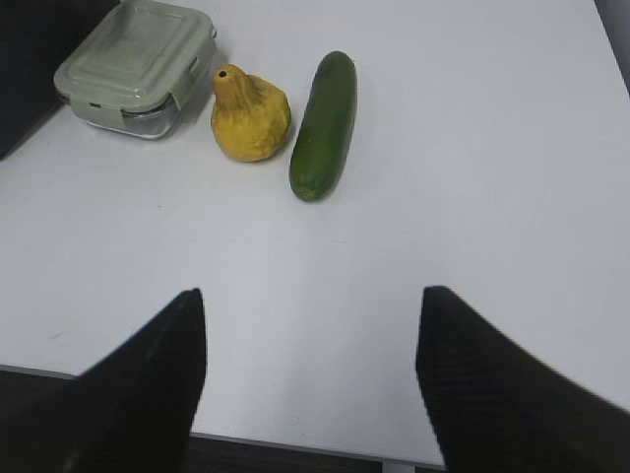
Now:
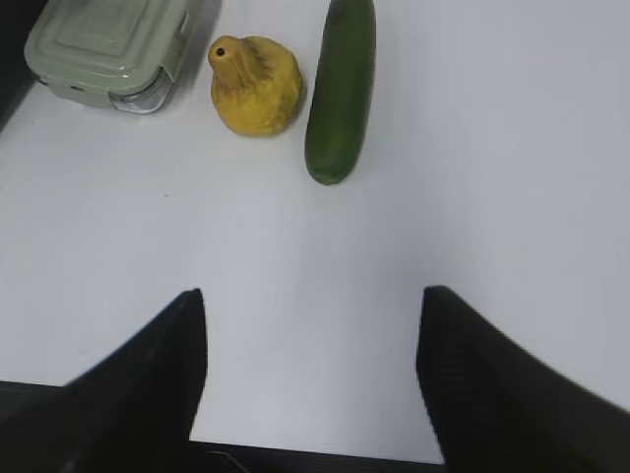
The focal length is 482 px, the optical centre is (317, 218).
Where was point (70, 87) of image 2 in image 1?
[89, 104]
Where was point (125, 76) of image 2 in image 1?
[138, 96]
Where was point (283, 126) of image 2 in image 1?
[271, 151]
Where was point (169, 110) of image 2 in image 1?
[172, 140]
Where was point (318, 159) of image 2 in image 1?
[301, 175]
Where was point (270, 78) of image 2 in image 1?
[263, 104]
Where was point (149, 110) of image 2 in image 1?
[154, 136]
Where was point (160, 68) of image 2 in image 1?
[169, 94]
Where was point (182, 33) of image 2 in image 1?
[192, 72]
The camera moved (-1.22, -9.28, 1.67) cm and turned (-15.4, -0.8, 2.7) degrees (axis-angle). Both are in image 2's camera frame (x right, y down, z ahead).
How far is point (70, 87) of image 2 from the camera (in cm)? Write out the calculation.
Match in image 1: (89, 104)
Lens distortion: small
Corrected for the turn = (89, 104) rotated by (15.4, 0.8, -2.7) degrees = (65, -32)
Parallax in y = -32 - 87 = -119 px
Pixels from centre = -32 - 218 = -250 px
Depth = (focal length * move down - pixels from centre * move ahead) / parallax = (482 * (-9.28) - (-250) * 1.67) / (-119) = (-4472.96 - (-417.5)) / (-119) = -4055.46 / (-119) = 34.1 cm
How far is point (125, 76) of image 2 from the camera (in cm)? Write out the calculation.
Match in image 1: (138, 96)
Lens distortion: small
Corrected for the turn = (138, 96) rotated by (15.4, 0.8, -2.7) degrees = (117, -45)
Parallax in y = -45 - 76 = -121 px
Pixels from centre = -45 - 218 = -263 px
Depth = (focal length * move down - pixels from centre * move ahead) / parallax = (482 * (-9.28) - (-263) * 1.67) / (-121) = (-4472.96 - (-439.21)) / (-121) = -4033.75 / (-121) = 33.3 cm
